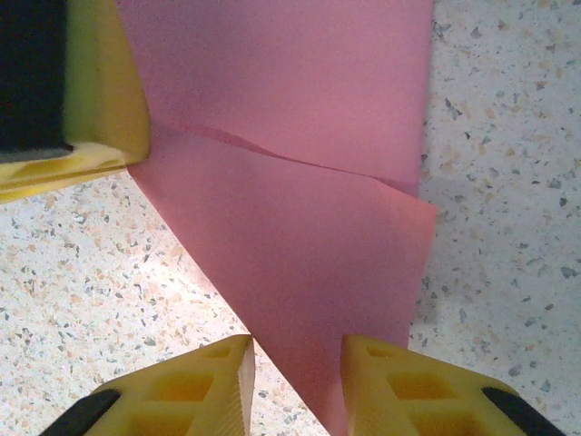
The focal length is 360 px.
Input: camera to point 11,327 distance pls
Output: 0.141 m or so.
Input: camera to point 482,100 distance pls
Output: 0.105 m or so.
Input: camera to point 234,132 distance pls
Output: 0.116 m or so.
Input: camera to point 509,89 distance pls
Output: 0.104 m or so.
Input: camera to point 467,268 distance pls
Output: 0.110 m or so.
